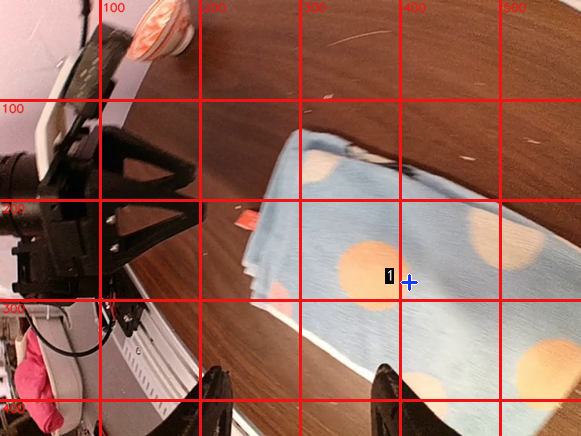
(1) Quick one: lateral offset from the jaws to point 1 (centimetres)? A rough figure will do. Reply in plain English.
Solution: For point 1: 7 centimetres right.
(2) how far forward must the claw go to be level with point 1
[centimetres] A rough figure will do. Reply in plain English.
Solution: Looks like 8 centimetres.
